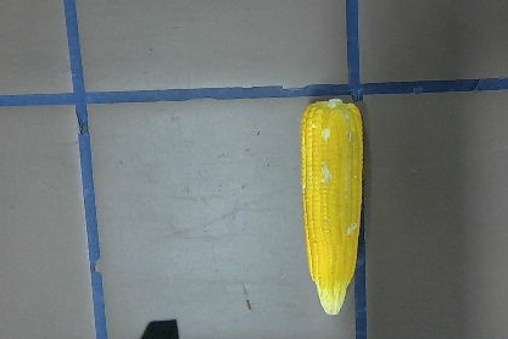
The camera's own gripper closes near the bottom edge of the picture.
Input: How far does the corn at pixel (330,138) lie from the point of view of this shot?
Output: 17.2 in
